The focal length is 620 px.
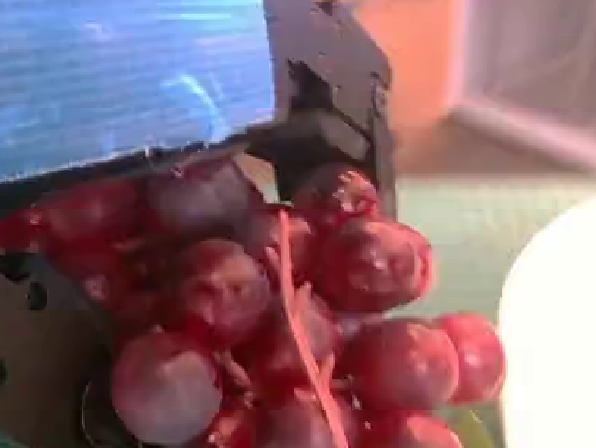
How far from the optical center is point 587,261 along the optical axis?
20.9cm

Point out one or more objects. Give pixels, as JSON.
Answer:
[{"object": "grapes", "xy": [298, 385]}]

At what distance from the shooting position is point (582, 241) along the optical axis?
209mm

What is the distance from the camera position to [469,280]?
0.948 feet

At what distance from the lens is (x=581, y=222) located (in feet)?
0.686

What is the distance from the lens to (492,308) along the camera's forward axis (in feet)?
0.895

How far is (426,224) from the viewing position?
32.9 cm

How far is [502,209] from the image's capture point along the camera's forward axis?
1.105ft
